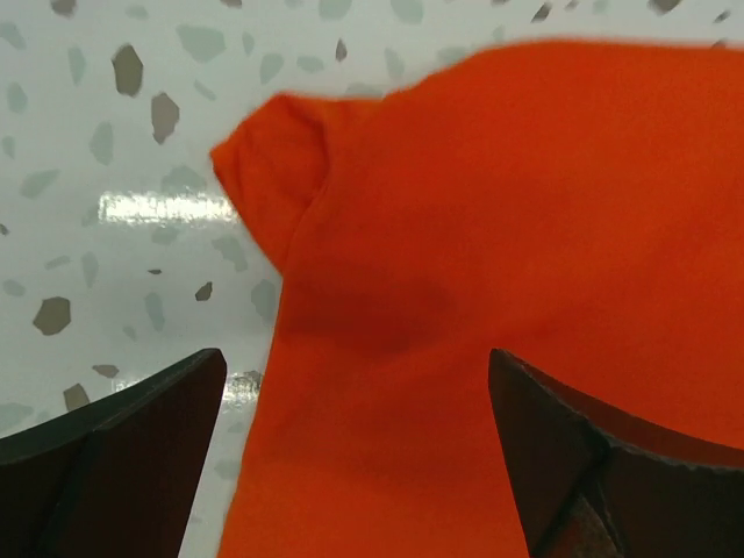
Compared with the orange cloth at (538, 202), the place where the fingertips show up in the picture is lower.
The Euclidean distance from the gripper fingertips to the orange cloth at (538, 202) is 122mm.
